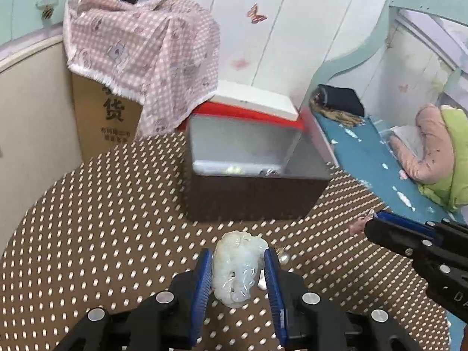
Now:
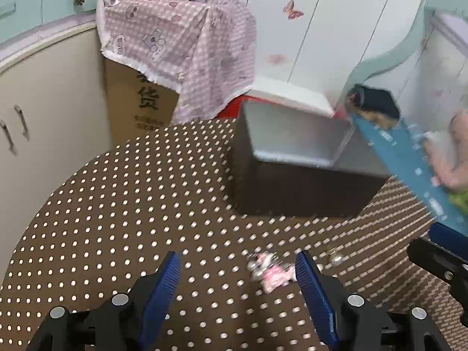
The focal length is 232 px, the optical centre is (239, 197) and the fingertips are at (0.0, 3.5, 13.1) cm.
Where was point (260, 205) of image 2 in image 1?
[209, 212]
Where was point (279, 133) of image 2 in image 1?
[226, 145]
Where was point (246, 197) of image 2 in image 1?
[193, 207]
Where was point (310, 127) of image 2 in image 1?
[260, 136]
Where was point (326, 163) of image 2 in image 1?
[273, 170]
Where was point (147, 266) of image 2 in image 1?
[111, 275]
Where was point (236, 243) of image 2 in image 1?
[187, 249]
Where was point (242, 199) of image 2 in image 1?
[191, 209]
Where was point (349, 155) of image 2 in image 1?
[297, 161]
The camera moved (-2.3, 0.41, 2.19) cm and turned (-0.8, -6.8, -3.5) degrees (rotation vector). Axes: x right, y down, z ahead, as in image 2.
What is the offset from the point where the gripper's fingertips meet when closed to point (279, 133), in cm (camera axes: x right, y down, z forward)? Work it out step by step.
Match in image 1: (226, 145)
Lens distortion: too large to triangulate
Estimated depth ≈ 19.2 cm
Right of the camera ≈ 3.4 cm
Down from the camera ≈ -5.5 cm
Offset = (right, down, depth) − fingertips = (3.4, -5.5, 19.2) − (0.0, 3.5, 13.1) = (3.4, -9.0, 6.1) cm
Between the fingers? no
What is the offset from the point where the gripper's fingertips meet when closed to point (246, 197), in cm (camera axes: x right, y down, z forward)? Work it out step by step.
Match in image 1: (193, 207)
Lens distortion: small
Corrected for the turn = (193, 207) rotated by (0.8, 6.8, 3.5) degrees = (221, 202)
Parallax in x = 221 − 246 = -25 px
Pixels from centre = 221 − 239 = -18 px
Depth = (focal length × move right − pixels from centre × move ahead) ÷ parallax = (232 × (-2.3) − (-18) × 2.19) ÷ (-25) = (-533.6 − (-39.42)) ÷ (-25) = -494.18 ÷ (-25) = 19.8 cm
Right of the camera = (x − centre x) × depth ÷ focal length = (246 − 239) × 19.8 ÷ 232 = 0.6 cm
Down from the camera = (y − centre y) × depth ÷ focal length = (197 − 197) × 19.8 ÷ 232 = 0.0 cm
Offset = (right, down, depth) − fingertips = (0.6, 0.0, 19.8) − (0.0, 3.5, 13.1) = (0.6, -3.5, 6.7) cm
Between the fingers? no
